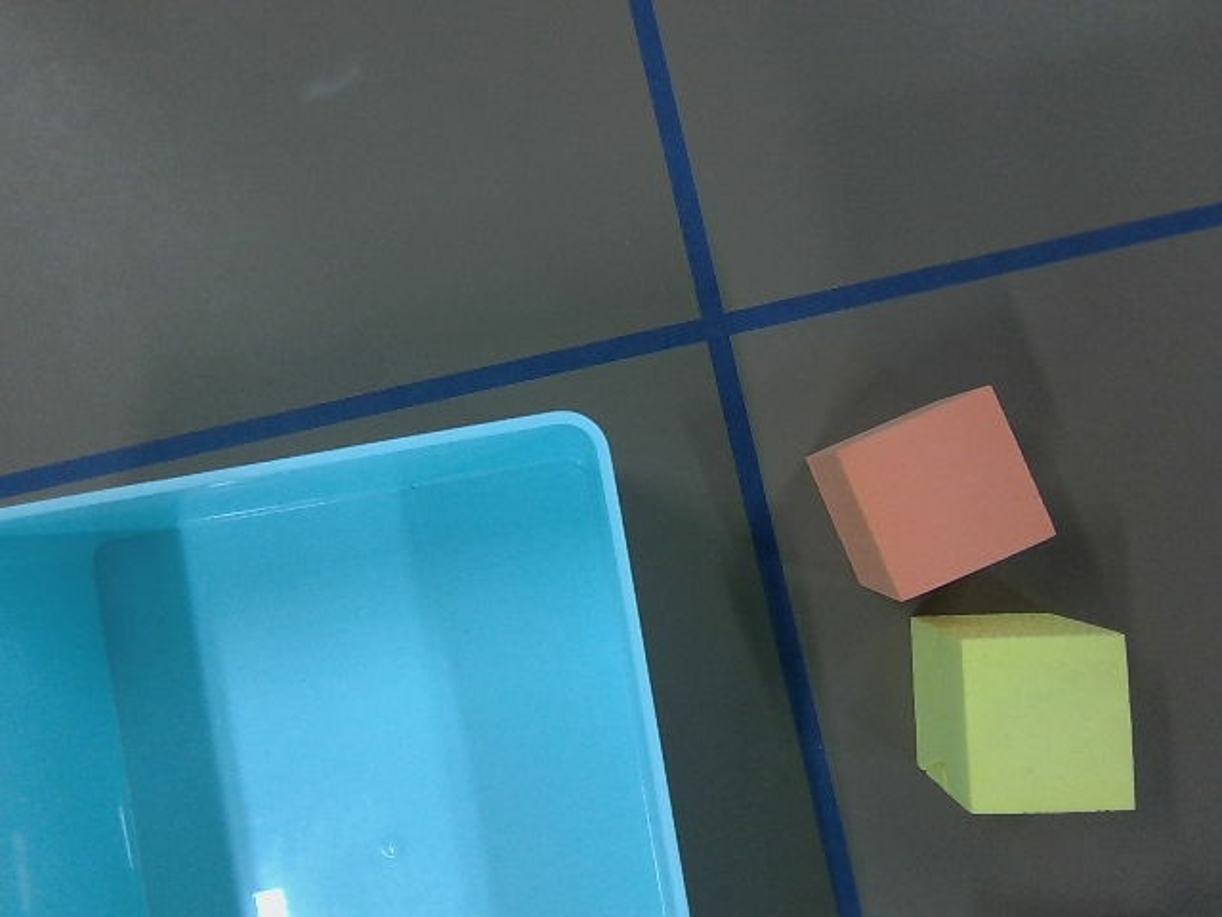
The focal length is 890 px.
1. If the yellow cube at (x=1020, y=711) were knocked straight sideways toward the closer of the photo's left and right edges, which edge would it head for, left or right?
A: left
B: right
B
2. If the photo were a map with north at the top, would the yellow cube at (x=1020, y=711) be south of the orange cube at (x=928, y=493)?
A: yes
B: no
A
